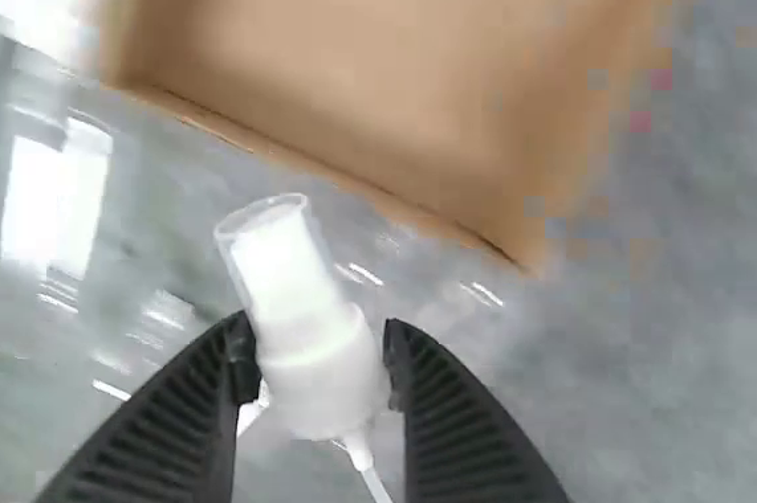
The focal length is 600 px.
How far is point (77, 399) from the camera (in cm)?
26.3
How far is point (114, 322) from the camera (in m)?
0.253
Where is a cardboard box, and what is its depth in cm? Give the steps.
Pixel: (439, 53)
Endpoints: (135, 96), (626, 96)
Span in the image = 626 - 135 = 491 px
Actual span ≈ 19.0 cm
Depth = focal length · actual span / span in the image = 600 · 19.0 / 491 = 23.2 cm
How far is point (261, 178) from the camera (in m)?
0.240
